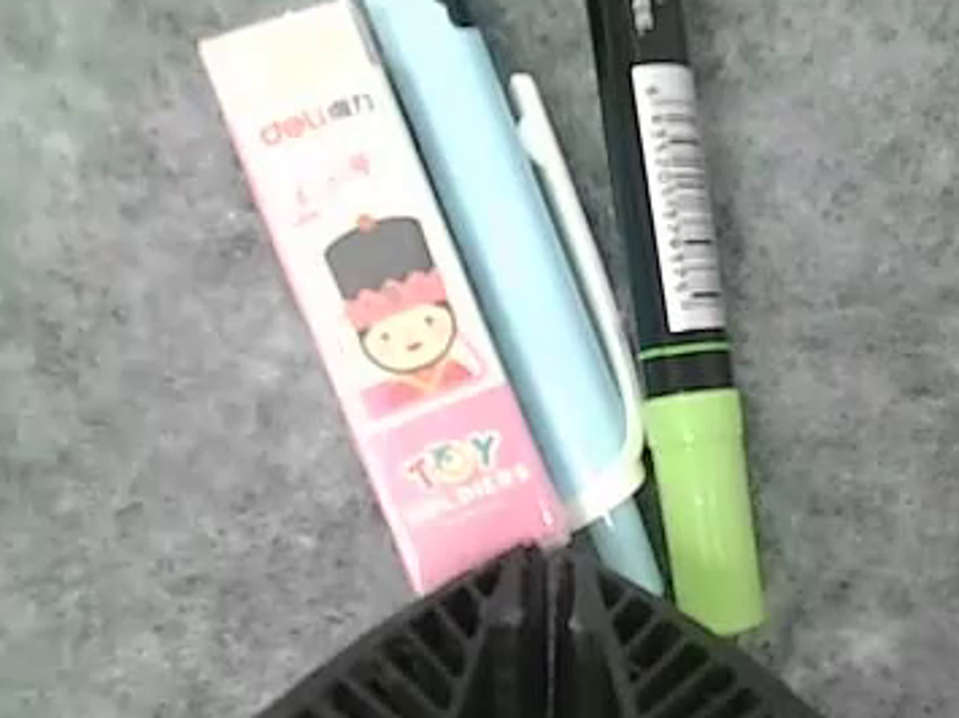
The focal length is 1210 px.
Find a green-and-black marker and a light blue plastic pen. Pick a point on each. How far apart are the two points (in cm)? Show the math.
Green-and-black marker: at (652, 209), depth ~ 12.8 cm
Light blue plastic pen: at (460, 157), depth ~ 12.7 cm
Difference across the image ~ 2.1 cm
Depth difference = 12.8 - 12.7 = 0.1 cm
Straight-line distance = sqrt(difference across the image**2 + depth difference**2) = sqrt(2.1**2 + 0.1**2) = 2.1 cm
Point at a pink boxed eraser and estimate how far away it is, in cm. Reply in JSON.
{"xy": [382, 325], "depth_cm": 12.0}
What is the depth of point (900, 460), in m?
0.140
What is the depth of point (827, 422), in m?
0.139
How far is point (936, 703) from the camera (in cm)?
13.8
